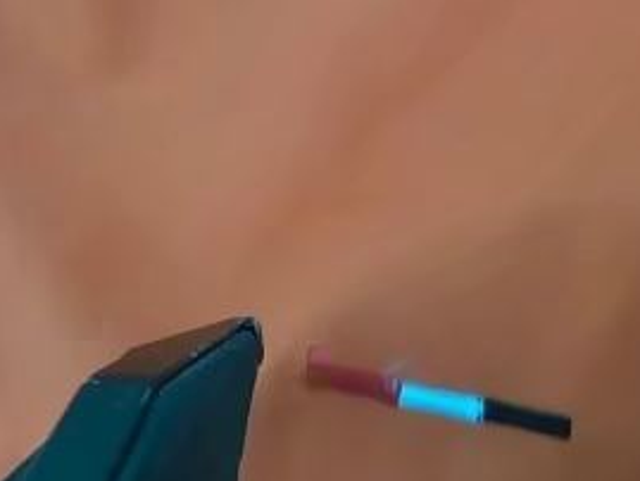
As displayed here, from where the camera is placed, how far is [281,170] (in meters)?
0.13

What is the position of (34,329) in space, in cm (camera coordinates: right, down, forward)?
(-3.5, 1.1, 12.5)

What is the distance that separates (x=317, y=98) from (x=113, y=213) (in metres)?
0.03

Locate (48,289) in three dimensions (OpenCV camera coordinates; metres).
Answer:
(-0.034, 0.006, 0.126)

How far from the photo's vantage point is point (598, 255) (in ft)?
0.35

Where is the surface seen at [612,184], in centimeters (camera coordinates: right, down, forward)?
(3.5, -0.7, 10.9)

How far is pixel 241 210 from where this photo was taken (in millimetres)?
127

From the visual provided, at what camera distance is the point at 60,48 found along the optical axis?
143mm

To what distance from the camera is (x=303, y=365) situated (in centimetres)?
11.5

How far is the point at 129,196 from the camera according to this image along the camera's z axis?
131 millimetres

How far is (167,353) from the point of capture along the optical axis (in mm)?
90

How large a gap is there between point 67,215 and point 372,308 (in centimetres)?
4.4

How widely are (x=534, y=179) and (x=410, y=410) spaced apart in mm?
32

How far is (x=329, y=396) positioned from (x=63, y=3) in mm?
73

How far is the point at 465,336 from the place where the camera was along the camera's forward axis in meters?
0.11

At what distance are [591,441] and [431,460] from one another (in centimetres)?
1.9

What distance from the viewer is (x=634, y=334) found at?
4.10 inches
